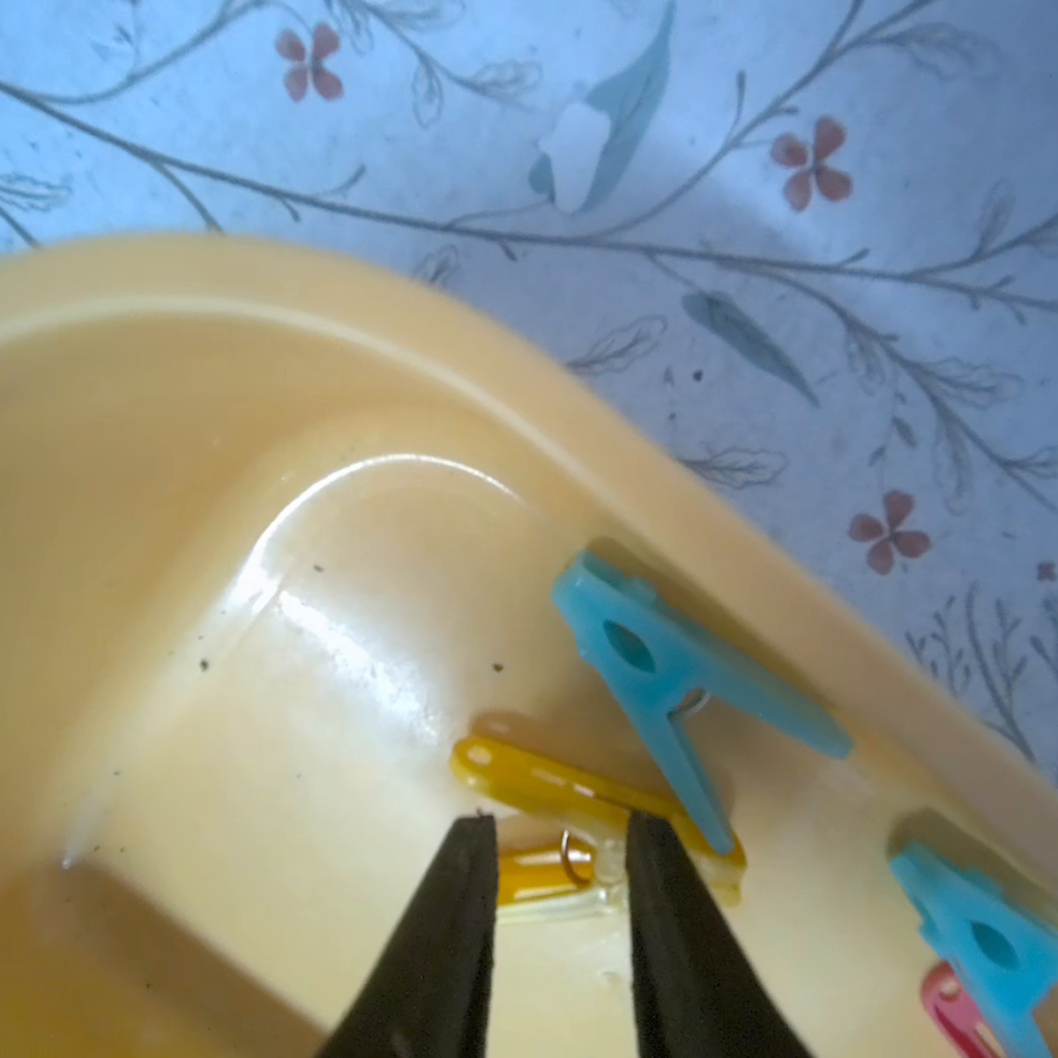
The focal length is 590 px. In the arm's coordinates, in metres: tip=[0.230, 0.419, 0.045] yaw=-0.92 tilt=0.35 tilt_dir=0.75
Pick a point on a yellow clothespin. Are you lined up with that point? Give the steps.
Yellow clothespin: at (562, 879)
Spot straight below the gripper: (566, 789)
Offset right in the picture ≈ 0.000 m
Offset up in the picture ≈ -0.018 m
Picture right, in the arm's axes = (cos(yaw), sin(yaw)) = (cos(-0.92), sin(-0.92)) = (0.606, -0.796)
Picture up, in the arm's axes = (-sin(yaw), cos(yaw)) = (0.796, 0.606)
Move = offset right · picture right + offset up · picture up = 0.000 · (0.606, -0.796) + (-0.018) · (0.796, 0.606) = (-0.014, -0.011) m
Goal = tip + move = (0.230, 0.419) + (-0.014, -0.011) = (0.216, 0.408) m
Distance to move = √((-0.014)² + (-0.011)²) = 0.018 m
Lined up (within 0.02 m)? 0.018 < 0.02, so yes
